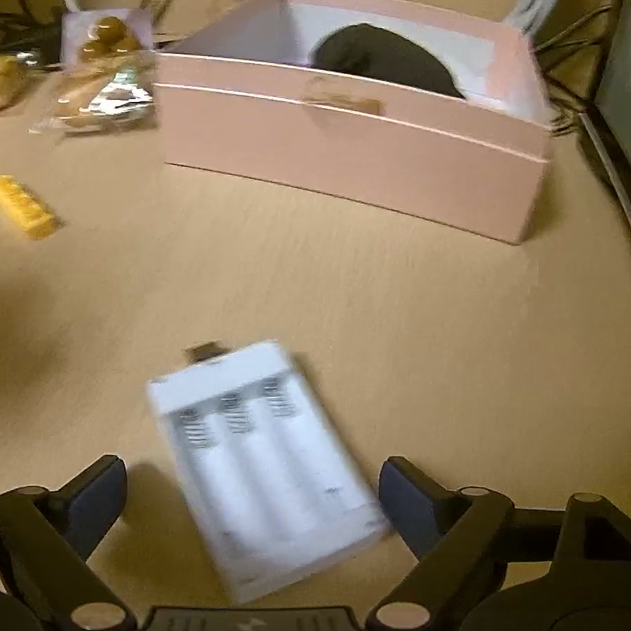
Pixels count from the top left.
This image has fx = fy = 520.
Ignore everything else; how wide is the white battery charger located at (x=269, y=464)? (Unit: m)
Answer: Around 0.055m.
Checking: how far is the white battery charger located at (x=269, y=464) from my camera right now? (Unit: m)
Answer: Around 0.168m.
